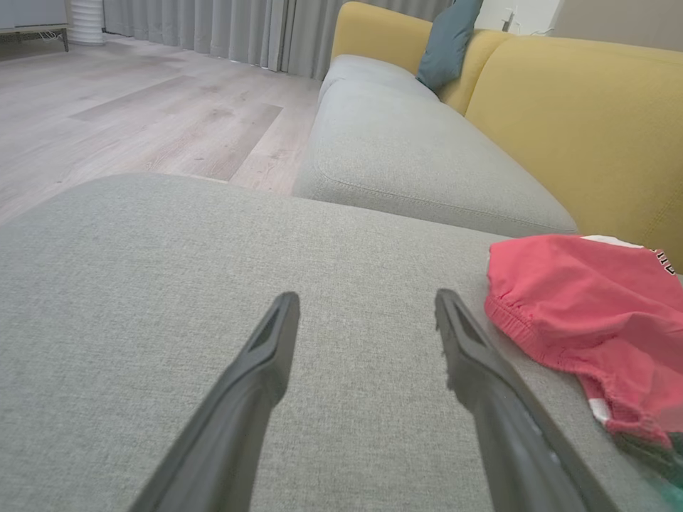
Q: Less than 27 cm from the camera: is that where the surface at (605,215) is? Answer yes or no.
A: no
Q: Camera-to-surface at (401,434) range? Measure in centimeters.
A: roughly 18.5 cm
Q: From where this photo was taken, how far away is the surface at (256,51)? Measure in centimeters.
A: roughly 326.0 cm
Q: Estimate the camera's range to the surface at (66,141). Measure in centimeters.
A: roughly 124.6 cm
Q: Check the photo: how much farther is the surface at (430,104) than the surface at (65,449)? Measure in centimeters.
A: roughly 110.4 cm
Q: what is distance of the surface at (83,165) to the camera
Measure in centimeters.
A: roughly 113.2 cm
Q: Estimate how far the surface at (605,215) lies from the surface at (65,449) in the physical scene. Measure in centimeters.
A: roughly 82.7 cm
